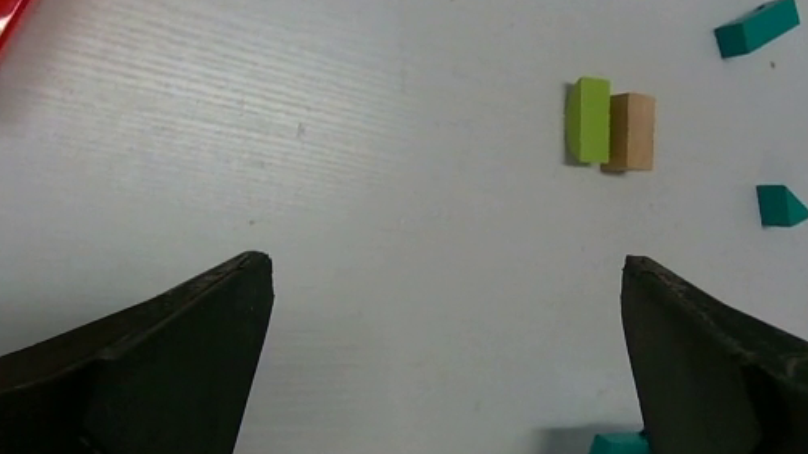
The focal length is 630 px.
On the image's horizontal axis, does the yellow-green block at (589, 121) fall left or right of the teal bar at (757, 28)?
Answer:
left
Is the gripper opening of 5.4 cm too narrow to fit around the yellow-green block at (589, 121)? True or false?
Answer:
False
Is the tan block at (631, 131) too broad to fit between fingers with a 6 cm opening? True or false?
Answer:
False
